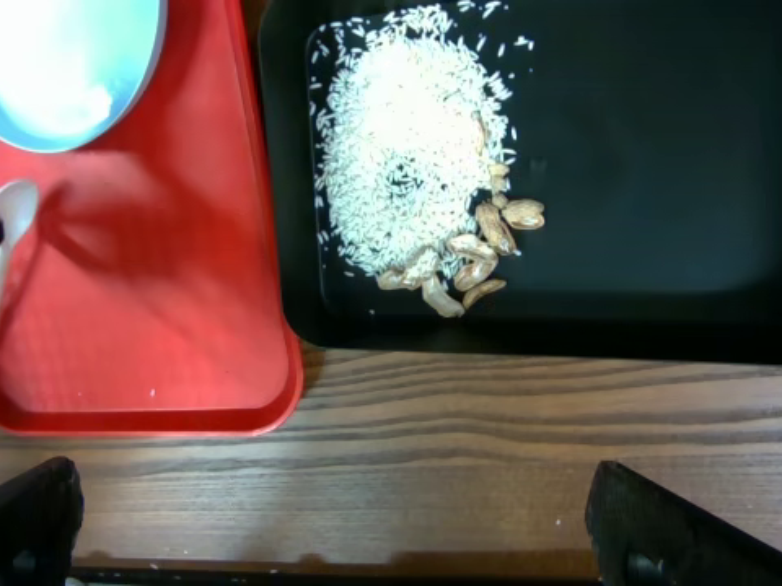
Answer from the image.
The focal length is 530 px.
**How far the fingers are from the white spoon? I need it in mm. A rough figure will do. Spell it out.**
three hundred fifty millimetres

